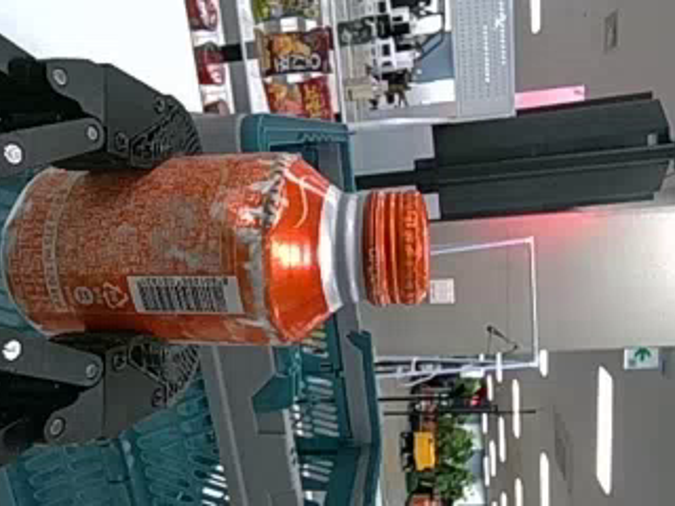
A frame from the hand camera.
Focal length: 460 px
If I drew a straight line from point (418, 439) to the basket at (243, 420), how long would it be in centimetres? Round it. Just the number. 586
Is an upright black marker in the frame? No.
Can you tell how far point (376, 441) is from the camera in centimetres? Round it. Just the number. 62
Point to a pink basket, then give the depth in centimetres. Not in frame.
